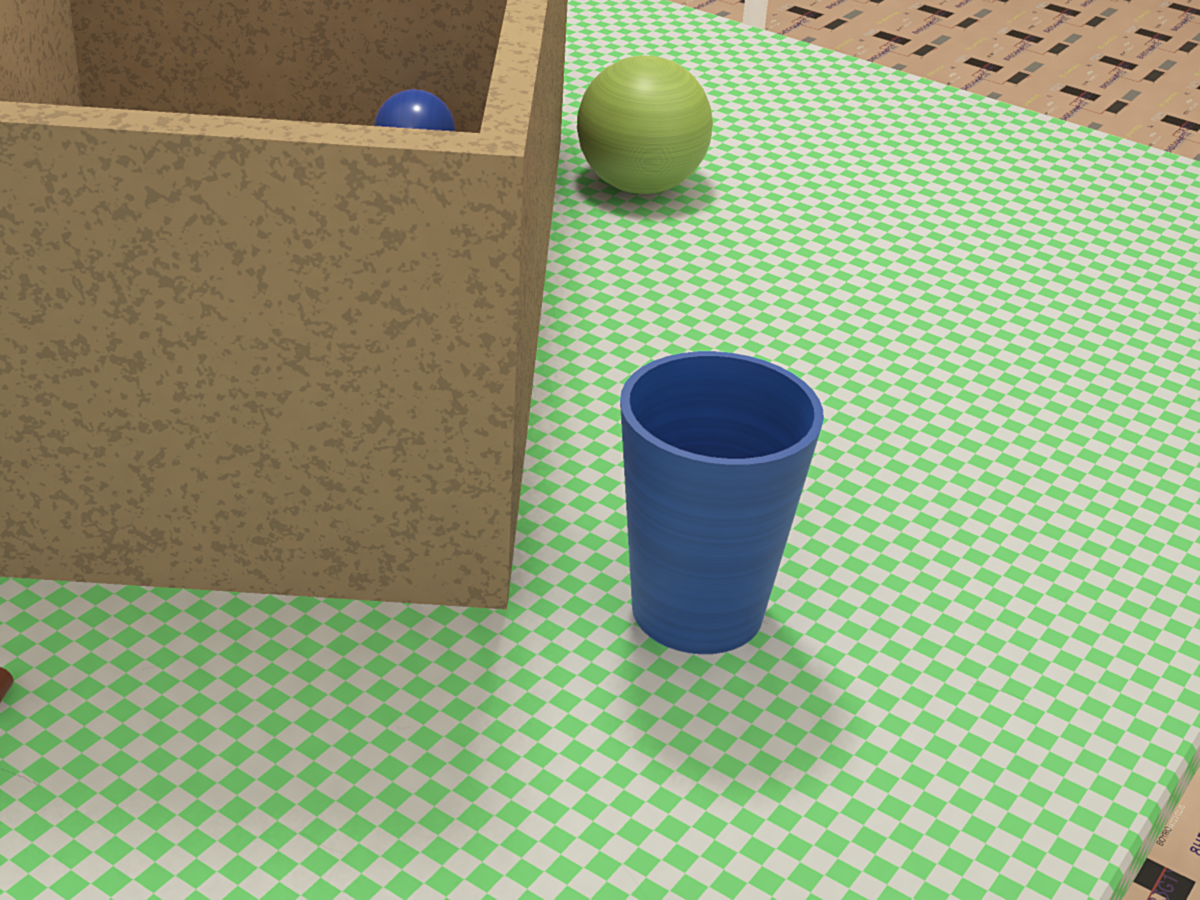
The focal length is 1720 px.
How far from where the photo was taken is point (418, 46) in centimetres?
86.0

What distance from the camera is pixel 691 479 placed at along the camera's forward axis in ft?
1.729

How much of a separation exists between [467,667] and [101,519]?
0.132 metres

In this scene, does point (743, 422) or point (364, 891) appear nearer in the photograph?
point (364, 891)

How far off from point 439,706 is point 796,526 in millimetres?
162

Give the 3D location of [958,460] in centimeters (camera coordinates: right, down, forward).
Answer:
(14.2, 0.4, 68.0)

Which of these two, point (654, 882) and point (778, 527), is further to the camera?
point (778, 527)

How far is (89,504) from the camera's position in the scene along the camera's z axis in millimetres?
570

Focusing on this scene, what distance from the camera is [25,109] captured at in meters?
0.499

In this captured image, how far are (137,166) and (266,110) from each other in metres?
0.397

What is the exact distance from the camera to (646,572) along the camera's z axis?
0.565m

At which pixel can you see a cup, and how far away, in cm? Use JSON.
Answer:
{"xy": [711, 505], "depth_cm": 53.2}

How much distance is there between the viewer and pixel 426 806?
1.688 feet

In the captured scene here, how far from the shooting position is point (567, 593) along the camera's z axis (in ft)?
1.967

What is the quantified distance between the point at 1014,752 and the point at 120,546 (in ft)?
0.992

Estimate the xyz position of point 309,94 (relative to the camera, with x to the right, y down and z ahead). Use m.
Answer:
(-0.148, -0.181, 0.877)

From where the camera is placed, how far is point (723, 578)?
21.80 inches
